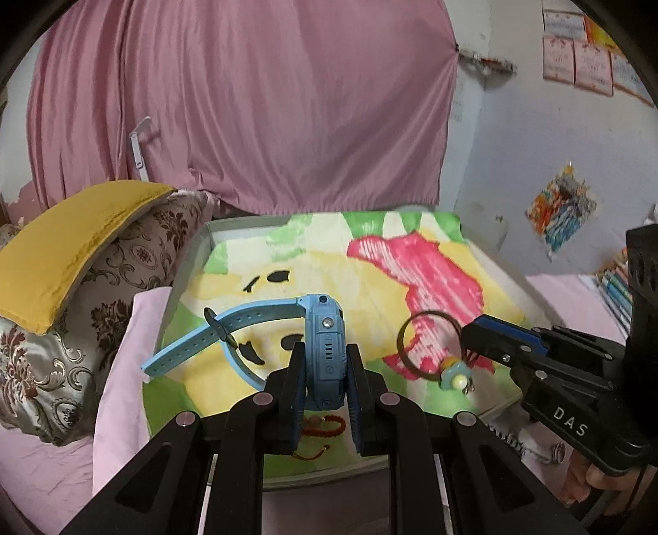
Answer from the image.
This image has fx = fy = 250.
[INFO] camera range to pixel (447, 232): 12.6 inches
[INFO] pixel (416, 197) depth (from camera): 50.1 inches
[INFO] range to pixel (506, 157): 35.8 inches
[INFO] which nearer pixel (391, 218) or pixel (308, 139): Pixel (391, 218)
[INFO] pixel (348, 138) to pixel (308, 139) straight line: 7.3 inches
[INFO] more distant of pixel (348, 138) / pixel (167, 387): Pixel (348, 138)
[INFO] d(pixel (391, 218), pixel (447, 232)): 3.6 inches
